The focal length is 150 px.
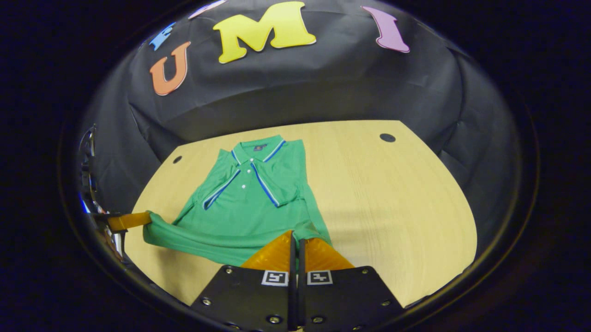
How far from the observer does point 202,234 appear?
23.6 centimetres

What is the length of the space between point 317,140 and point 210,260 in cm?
46.4

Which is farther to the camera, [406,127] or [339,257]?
[406,127]

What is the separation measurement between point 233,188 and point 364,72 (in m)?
0.589

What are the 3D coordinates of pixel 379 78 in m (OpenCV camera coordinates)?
(0.304, -0.377, 0.374)

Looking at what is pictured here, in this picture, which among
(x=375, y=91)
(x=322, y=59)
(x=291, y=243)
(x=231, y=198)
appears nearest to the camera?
(x=291, y=243)

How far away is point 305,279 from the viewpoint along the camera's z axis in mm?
64

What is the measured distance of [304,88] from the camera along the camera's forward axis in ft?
1.446

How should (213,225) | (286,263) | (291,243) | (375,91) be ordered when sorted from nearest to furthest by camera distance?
(286,263)
(291,243)
(213,225)
(375,91)

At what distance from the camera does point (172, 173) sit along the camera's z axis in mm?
447

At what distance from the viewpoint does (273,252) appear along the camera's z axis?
98mm

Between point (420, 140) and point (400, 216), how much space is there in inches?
14.47

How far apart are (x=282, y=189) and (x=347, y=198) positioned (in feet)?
0.454

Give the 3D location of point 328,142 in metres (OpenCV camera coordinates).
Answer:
(0.098, -0.095, 0.442)

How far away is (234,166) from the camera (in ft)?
1.300

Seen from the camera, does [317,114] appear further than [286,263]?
Yes

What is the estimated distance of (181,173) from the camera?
43.7cm

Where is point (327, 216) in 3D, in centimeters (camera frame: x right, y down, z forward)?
(5.8, 9.8, 25.8)

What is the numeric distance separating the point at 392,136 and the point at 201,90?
0.755m

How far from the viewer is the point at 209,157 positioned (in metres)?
0.484

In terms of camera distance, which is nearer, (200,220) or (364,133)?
(200,220)

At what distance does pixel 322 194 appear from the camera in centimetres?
29.8

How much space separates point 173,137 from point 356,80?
92.6 cm
